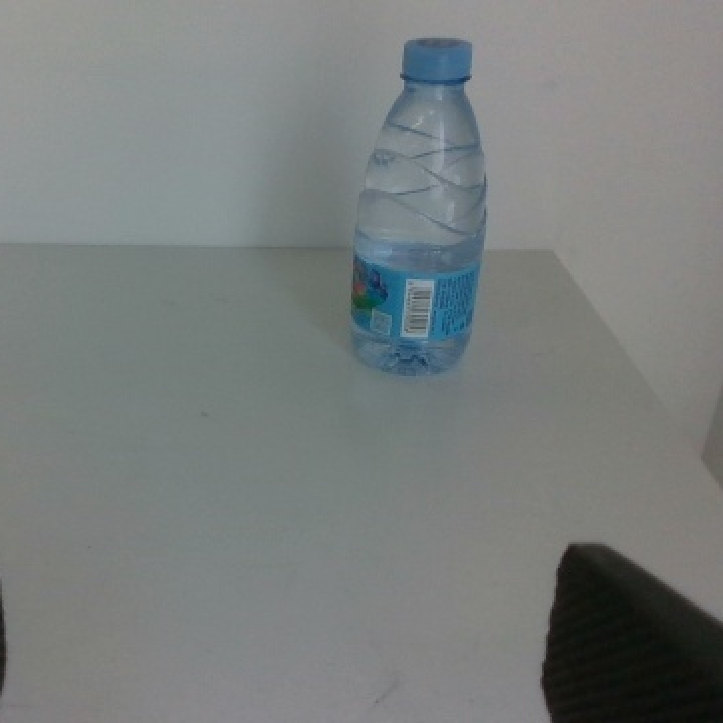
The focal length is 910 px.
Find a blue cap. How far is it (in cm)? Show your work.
Pixel: (436, 59)
Edge pixels: (402, 60), (470, 60)
Apparent span = 470 - 402 = 68 px
True span: about 3.1 cm
Depth = focal length * true span / apparent span = 910 * 3.1 / 68 = 41.5 cm
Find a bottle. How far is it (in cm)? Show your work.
Pixel: (422, 201)
Edge pixels: (402, 372), (445, 39)
Apparent span = sqrt((445 - 402)^2 + (372 - 39)^2) = 336 px
True span: about 16.6 cm
Depth = focal length * true span / apparent span = 910 * 16.6 / 336 = 45.0 cm
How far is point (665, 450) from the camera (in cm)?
43.3
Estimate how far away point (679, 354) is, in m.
0.693
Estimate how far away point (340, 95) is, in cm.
59.7
